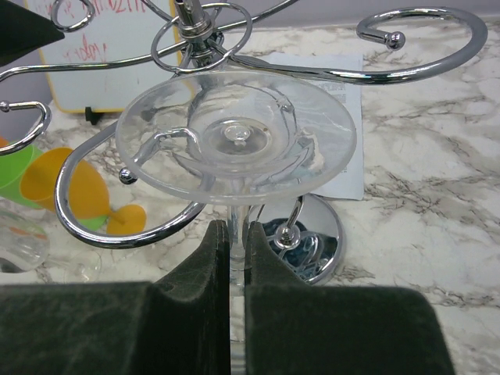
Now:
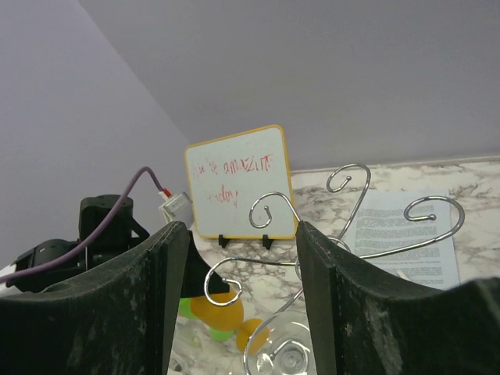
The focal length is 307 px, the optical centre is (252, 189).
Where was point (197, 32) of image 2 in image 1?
out of view
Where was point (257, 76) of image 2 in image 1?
out of view
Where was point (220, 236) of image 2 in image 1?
[88, 109]
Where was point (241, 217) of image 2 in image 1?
[114, 81]
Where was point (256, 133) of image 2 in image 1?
out of view
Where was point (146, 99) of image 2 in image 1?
out of view
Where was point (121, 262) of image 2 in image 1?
on the gripper
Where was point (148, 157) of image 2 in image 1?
out of view
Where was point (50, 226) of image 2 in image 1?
out of view
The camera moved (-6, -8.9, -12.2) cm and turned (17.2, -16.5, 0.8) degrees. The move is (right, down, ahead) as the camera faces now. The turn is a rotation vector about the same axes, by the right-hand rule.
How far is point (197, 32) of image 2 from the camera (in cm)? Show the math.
In image 1: out of view, so can't triangulate
Depth ≈ 75.3 cm
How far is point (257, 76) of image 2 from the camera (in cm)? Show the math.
In image 1: out of view, so can't triangulate
Depth ≈ 78.1 cm
